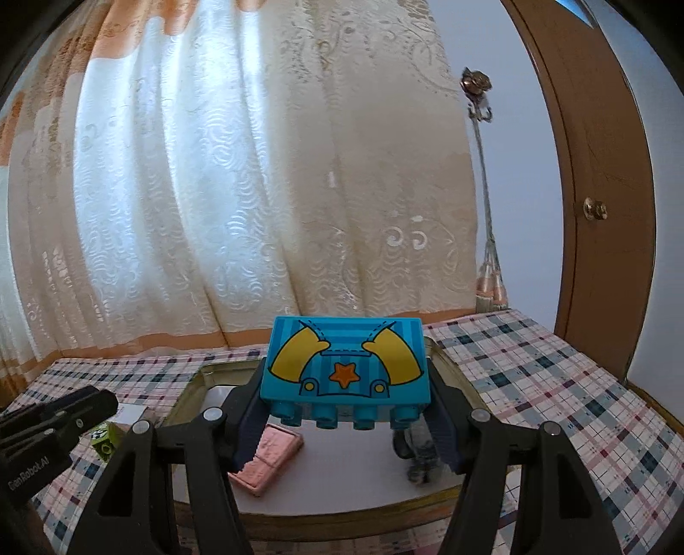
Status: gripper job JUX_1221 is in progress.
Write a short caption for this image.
A gripper lifts a printed toy brick over a tray on a checkered cloth.
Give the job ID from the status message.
JUX_1221
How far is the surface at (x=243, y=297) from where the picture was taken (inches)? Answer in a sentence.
The z-distance from the camera to the surface at (x=243, y=297) is 15.7 inches.
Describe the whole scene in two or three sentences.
A black gripper holds an upside-down blue toy brick with yellow arms and an orange star printed on it, above a tray with a pale base on a checkered cloth. A pink block and a few other small items lie in and around the tray. Behind it are patterned cream and orange curtains, a pale wall and a brown door with a round knob.
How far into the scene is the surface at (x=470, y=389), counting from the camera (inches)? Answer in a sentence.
The camera is separated from the surface at (x=470, y=389) by 8.0 inches.
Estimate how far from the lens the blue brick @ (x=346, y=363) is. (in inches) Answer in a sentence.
The blue brick @ (x=346, y=363) is at a depth of 3.8 inches.
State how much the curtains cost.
The photo can't show what the curtains cost.
